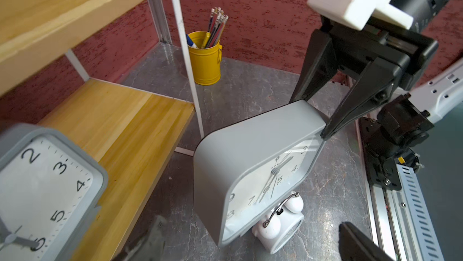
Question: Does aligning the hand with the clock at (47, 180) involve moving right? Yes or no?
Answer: no

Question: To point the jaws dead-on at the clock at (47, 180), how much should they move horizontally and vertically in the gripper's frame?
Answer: 18.1 centimetres left, 2.6 centimetres down

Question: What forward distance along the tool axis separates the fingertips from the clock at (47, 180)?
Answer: 6.5 centimetres

